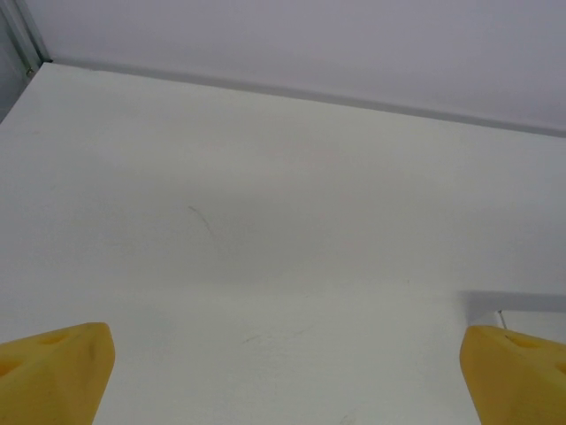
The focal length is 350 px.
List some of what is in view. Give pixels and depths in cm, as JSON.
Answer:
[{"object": "table", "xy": [265, 177], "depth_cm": 40.0}]

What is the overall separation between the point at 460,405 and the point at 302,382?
0.137 m

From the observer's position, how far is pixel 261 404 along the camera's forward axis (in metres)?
0.272

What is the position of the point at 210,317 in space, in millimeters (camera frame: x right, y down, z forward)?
(-61, 92, 304)

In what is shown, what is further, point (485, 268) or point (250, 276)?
point (485, 268)

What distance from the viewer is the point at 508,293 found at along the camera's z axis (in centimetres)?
35.9

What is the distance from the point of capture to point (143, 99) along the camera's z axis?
44.3cm

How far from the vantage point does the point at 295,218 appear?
0.375 meters

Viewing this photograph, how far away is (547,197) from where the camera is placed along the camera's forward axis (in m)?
0.448

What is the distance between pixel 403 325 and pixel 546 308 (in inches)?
6.45

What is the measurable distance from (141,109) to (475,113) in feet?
1.610

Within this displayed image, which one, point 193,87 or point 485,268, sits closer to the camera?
point 485,268

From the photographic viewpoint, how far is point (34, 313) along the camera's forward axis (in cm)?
28.5

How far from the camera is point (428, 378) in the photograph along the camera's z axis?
0.986 feet

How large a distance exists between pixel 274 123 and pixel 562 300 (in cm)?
38.2

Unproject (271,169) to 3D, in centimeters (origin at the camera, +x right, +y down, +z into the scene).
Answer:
(-1.0, -5.0, 40.8)

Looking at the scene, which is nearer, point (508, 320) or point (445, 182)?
point (508, 320)

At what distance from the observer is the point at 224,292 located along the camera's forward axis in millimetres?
318
